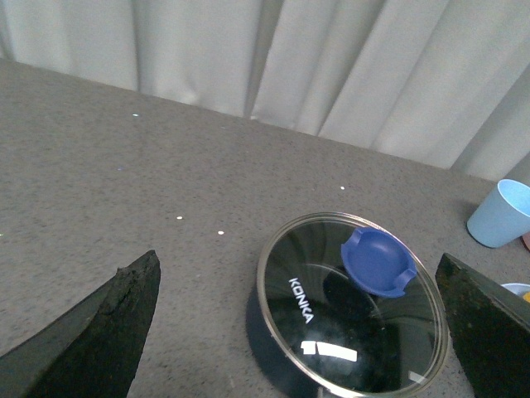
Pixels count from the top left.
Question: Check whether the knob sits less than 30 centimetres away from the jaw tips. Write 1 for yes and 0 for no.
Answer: 1

